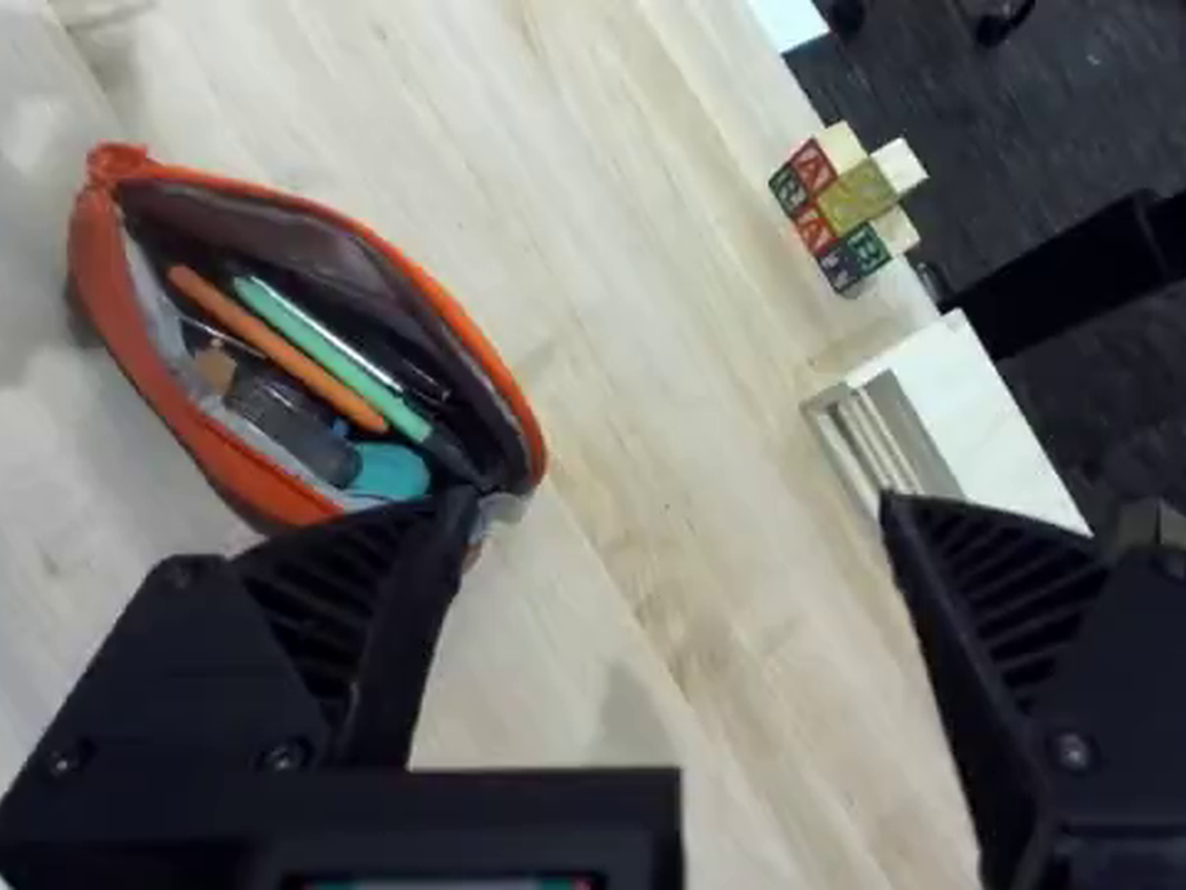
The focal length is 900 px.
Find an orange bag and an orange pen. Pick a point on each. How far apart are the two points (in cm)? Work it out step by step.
Orange bag: at (151, 206), depth ≈ 37.0 cm
Orange pen: at (201, 292), depth ≈ 39.4 cm
Difference in the image plane ≈ 3.3 cm
Depth difference = 39.4 − 37.0 = 2.4 cm
Distance = √(difference in the image plane² + depth difference²) = √(3.3² + 2.4²) = 4.1 cm
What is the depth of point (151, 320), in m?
0.355
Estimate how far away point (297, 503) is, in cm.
37.1
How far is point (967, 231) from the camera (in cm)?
206.0
